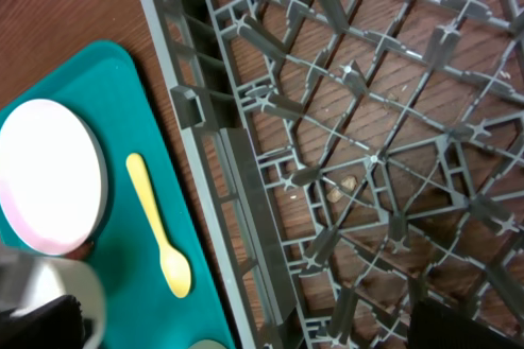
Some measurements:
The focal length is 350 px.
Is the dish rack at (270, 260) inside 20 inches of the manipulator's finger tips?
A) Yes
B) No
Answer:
A
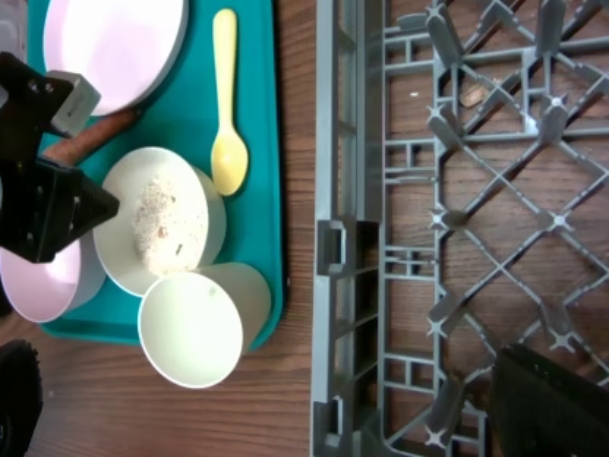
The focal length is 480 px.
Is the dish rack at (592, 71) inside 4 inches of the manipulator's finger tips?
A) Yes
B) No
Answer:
B
